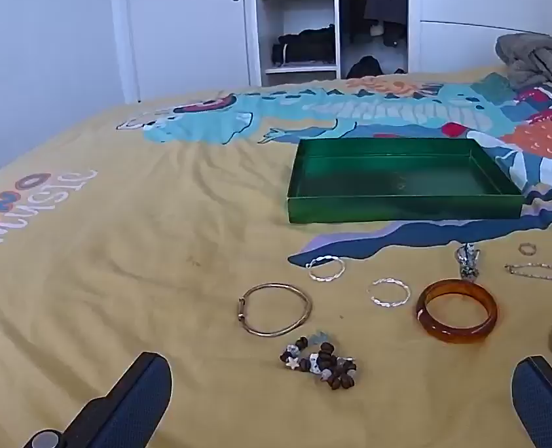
**What's the distance from my viewpoint to the empty green tray at (405, 211)?**
The camera is 18.3 inches from the empty green tray at (405, 211).

**Point (12, 117) closer than 40 inches to the lens?**
no

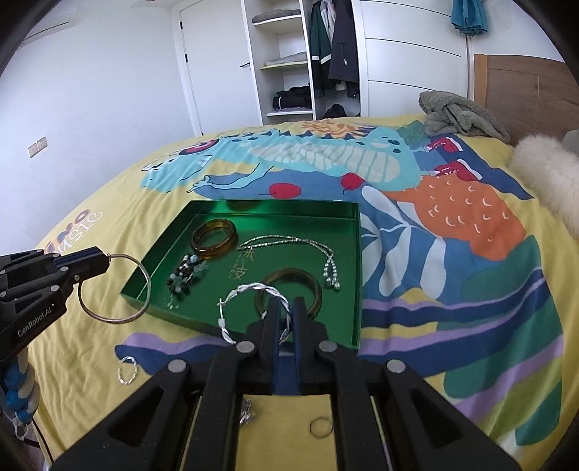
**What's the distance from my viewpoint to the silver charm at (248, 413)?**
The camera is 6.2 inches from the silver charm at (248, 413).

**Point (397, 139) closer than 48 inches to the lens?**
yes

